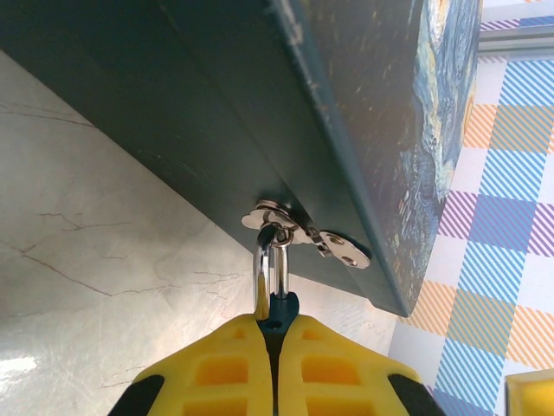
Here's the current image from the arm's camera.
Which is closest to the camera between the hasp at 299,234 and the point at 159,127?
point at 159,127
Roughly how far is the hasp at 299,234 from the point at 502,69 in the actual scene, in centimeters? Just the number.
76.0
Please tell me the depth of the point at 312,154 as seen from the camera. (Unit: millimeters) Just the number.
55
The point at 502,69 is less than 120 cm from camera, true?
yep
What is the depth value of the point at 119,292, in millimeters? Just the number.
109
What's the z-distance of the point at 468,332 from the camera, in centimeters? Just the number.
57.7
